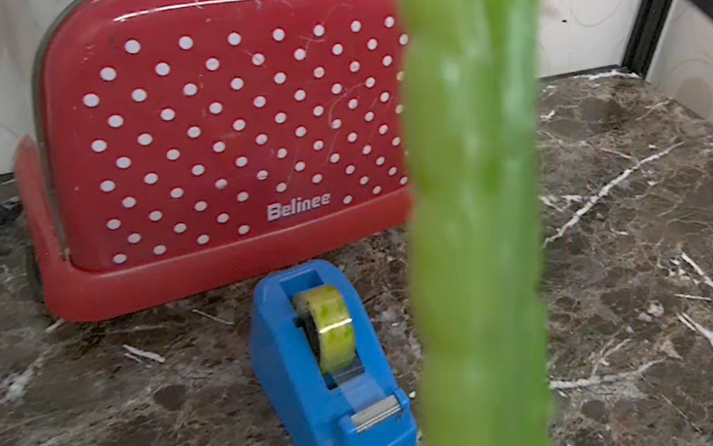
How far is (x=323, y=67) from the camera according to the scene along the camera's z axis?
14.57 inches

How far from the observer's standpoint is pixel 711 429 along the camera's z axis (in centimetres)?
36.6

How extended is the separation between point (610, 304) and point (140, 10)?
1.156 ft

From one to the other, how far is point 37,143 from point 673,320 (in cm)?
41.8

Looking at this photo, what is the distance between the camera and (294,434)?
0.354 m

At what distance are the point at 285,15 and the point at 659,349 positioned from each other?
0.323 meters

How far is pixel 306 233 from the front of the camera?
433mm

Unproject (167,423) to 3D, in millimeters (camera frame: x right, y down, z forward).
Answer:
(-95, 98, 367)

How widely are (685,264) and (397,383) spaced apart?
285 mm

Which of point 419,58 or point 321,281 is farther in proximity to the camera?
point 321,281

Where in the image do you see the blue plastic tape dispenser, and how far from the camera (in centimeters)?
[335, 383], 34.5 centimeters

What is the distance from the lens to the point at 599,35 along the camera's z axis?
2.500ft

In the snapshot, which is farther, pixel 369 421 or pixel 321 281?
pixel 321 281

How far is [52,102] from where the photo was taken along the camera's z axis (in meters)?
0.328

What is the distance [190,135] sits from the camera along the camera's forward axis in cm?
35.8

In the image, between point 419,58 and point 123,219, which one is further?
point 123,219

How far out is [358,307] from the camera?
369 mm

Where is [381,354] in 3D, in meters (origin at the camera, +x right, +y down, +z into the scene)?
(0.017, 0.068, 0.357)
